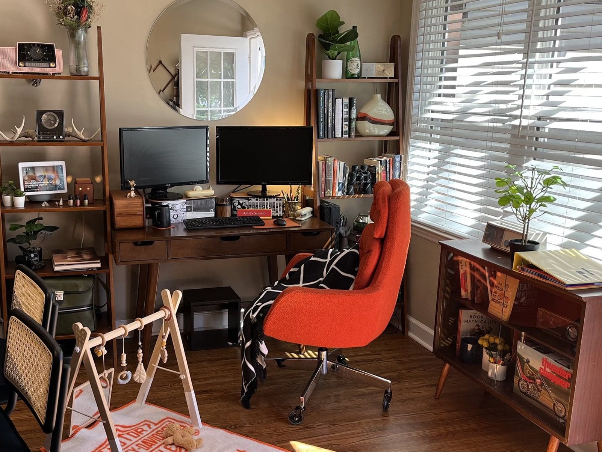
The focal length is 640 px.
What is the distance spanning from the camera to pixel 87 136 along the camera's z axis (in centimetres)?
365

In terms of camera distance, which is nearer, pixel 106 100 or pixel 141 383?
pixel 141 383

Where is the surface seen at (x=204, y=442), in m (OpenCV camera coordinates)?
(-0.41, 0.91, 2.69)

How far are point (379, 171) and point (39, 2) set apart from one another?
2124 millimetres

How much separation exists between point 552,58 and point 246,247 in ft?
5.81

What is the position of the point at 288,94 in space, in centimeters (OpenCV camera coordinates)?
(-8, -81, 399)

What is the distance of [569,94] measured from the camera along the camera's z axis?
2831 mm

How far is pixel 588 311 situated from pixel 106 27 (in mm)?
2806

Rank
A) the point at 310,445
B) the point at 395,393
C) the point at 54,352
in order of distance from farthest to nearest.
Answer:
the point at 395,393 > the point at 310,445 > the point at 54,352

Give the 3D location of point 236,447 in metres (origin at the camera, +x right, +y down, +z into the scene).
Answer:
(-0.27, 0.92, 2.66)

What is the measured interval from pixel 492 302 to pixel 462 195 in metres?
0.89

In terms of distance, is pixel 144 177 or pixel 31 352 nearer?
pixel 31 352

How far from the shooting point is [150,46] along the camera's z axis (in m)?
3.63

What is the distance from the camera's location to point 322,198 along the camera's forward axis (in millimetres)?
3911

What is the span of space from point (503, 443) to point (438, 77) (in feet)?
6.76

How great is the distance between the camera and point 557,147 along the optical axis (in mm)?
2881

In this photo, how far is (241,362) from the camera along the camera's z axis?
119 inches

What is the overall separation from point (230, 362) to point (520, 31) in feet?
7.40

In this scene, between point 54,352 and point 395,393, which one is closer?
point 54,352

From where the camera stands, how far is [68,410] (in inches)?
113

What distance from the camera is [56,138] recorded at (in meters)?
3.28

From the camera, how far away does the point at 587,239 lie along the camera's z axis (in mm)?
2764

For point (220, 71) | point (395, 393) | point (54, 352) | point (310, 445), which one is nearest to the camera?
point (54, 352)
